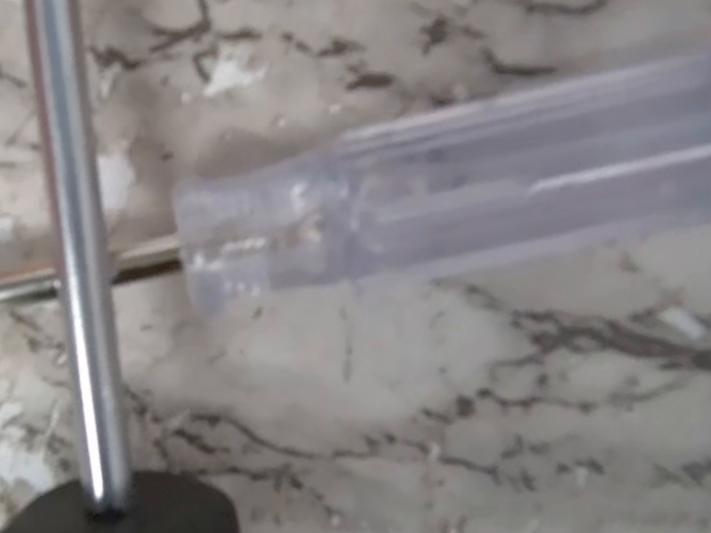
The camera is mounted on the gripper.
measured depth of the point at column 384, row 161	9.1 centimeters.
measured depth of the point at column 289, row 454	9.3 centimeters.
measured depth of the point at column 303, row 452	9.3 centimeters.
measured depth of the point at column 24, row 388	8.2 centimeters.
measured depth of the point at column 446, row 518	10.0 centimeters.
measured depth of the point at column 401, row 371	9.6 centimeters.
